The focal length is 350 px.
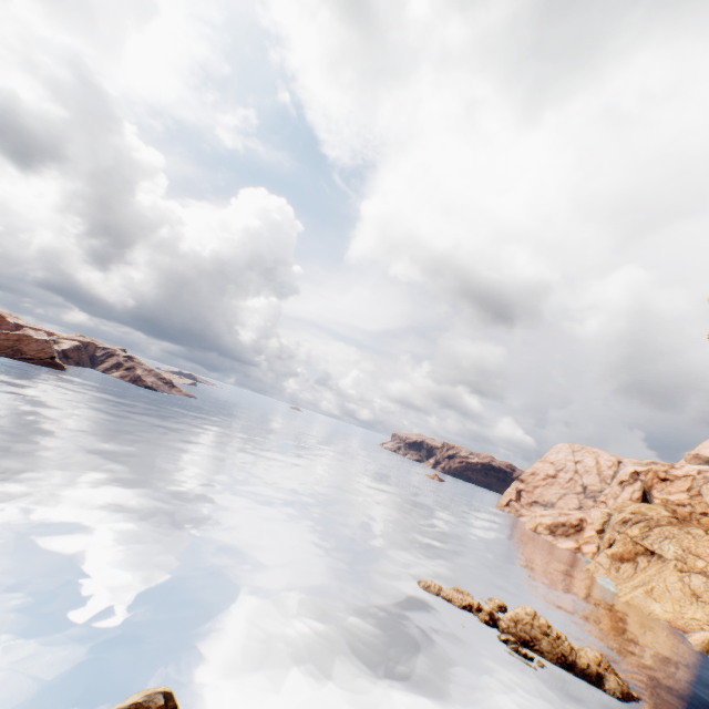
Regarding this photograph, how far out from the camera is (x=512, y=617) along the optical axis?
31.3 m

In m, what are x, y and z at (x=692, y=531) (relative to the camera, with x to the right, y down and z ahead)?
(57.82, 30.19, 60.56)

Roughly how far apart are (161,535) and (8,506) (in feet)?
34.6

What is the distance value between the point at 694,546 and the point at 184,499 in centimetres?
7781

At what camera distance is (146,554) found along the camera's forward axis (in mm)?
25391

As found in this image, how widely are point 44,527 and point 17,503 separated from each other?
4.23 meters

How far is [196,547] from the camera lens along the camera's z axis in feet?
93.6

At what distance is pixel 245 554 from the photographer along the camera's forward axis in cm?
3000

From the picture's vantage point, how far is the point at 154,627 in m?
18.9

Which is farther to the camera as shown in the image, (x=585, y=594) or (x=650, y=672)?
(x=585, y=594)

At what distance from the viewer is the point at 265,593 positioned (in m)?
25.2

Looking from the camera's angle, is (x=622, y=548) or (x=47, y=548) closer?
(x=47, y=548)

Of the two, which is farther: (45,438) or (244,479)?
(244,479)

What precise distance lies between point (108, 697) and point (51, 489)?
22.7 metres

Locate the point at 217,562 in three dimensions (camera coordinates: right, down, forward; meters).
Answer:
(-10.57, 16.04, 27.38)

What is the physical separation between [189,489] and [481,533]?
2144 inches

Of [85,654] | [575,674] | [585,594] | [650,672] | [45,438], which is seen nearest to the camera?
[85,654]

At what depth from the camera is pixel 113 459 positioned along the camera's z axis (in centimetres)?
4284

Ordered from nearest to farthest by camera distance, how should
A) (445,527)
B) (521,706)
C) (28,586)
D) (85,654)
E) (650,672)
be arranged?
1. (85,654)
2. (28,586)
3. (521,706)
4. (650,672)
5. (445,527)

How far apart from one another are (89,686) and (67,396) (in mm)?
72515

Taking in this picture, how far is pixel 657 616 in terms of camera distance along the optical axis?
50.1 m

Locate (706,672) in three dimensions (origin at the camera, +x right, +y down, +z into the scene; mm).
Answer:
(36339, 32905, 36625)

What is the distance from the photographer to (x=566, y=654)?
28422 millimetres
